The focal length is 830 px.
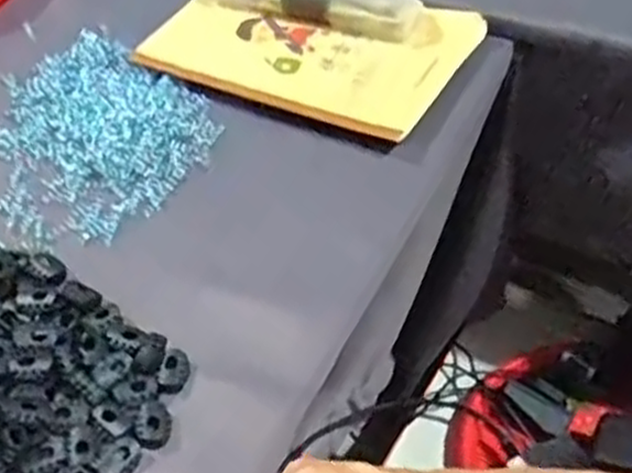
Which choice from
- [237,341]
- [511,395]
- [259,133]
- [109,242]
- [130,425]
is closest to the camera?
[130,425]

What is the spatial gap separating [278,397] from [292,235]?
118 millimetres

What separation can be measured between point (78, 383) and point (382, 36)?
1.066ft

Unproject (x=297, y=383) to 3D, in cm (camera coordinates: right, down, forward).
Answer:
(-0.9, 7.7, 43.0)

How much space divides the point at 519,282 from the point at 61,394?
2.046 feet

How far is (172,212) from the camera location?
0.506 metres

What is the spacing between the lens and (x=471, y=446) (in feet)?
2.624

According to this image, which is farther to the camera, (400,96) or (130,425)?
(400,96)

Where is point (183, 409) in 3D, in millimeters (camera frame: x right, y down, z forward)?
(-66, 86, 407)

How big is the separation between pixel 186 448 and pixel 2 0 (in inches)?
17.92

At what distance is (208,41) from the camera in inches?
24.14

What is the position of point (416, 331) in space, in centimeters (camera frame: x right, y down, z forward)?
(10.5, 10.0, 86.9)

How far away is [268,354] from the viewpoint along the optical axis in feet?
1.432

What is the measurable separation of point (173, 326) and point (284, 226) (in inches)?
4.03

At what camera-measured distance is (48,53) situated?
622 mm

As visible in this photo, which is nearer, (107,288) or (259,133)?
(107,288)

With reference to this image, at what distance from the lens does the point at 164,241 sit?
1.604 feet

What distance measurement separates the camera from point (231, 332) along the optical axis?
0.444m

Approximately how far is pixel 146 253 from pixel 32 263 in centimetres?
6.5

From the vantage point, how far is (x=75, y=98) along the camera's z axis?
568 millimetres

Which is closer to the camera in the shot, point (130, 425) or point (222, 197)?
point (130, 425)

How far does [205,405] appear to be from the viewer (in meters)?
0.410

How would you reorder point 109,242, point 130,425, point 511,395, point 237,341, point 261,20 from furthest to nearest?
1. point 511,395
2. point 261,20
3. point 109,242
4. point 237,341
5. point 130,425
